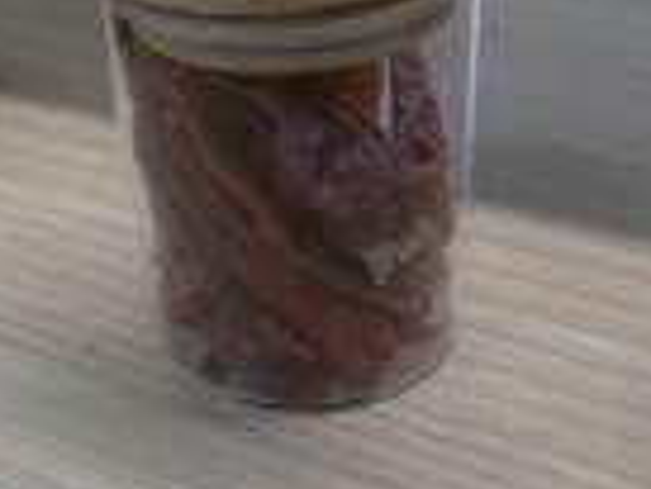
What distance separates the point at x=596, y=59 from the camera? Give it in cm. Leave out the unit.
Answer: 31.7
camera to the dried chilli jar @ x=292, y=116 longer than camera to the point at x=453, y=301? (Y/N)
Answer: N.
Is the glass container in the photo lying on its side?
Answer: No, it's upright.
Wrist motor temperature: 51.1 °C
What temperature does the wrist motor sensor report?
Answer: 51.1 °C
What is the distance between the dried chilli jar @ x=292, y=116 and the point at x=548, y=367, measured point to point? Give it in cm. Leave out the unit.
Answer: 7.5
Pick the nearer of the point at x=582, y=135 and the point at x=548, y=277.
Answer: point at x=548, y=277
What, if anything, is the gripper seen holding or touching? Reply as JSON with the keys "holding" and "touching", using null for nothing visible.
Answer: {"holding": null, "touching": null}
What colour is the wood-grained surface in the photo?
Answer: The wood-grained surface is a pale beige.
